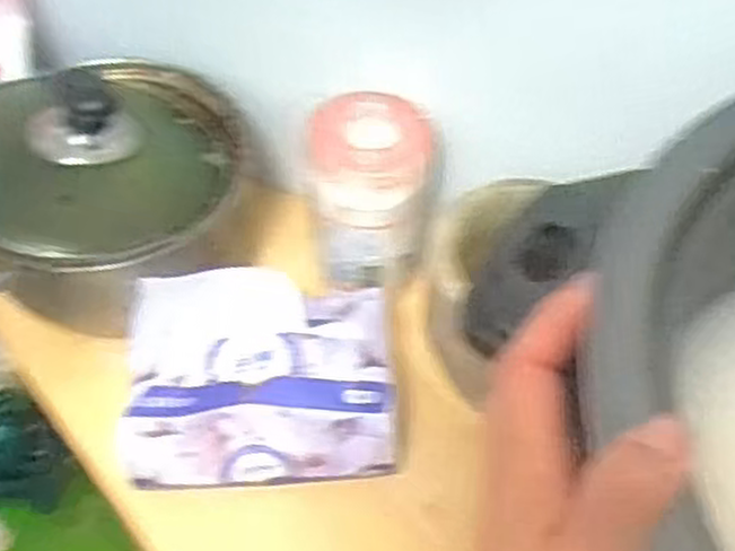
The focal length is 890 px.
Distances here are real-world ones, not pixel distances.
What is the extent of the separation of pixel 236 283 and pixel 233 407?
6.5 centimetres

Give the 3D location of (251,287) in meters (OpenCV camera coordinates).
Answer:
(-0.060, 0.006, 0.459)

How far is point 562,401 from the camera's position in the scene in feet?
0.857

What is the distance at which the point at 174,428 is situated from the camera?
0.466 meters

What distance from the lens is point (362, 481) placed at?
50.8cm

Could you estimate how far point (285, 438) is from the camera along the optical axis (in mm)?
471

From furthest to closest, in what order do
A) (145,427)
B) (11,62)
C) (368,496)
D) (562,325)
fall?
(11,62)
(368,496)
(145,427)
(562,325)

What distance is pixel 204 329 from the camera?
1.508 feet

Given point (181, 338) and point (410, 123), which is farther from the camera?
point (410, 123)

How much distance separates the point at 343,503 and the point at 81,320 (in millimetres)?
184

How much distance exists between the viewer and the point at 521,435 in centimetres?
26.1

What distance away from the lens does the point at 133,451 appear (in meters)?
0.471

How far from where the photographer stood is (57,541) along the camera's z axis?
97.1cm

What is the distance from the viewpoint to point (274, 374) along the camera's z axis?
46.5cm

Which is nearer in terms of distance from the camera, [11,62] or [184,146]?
[184,146]

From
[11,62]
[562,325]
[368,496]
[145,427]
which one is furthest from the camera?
[11,62]

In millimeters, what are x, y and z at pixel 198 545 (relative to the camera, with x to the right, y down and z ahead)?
(-92, 147, 485)

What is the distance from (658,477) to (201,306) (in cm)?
28.3

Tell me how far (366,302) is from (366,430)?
0.071m

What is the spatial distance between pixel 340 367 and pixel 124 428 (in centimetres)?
11.6

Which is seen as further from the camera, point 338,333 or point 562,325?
point 338,333

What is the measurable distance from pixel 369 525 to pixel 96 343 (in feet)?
0.623

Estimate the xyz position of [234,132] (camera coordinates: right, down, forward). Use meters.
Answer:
(-0.084, -0.090, 0.562)
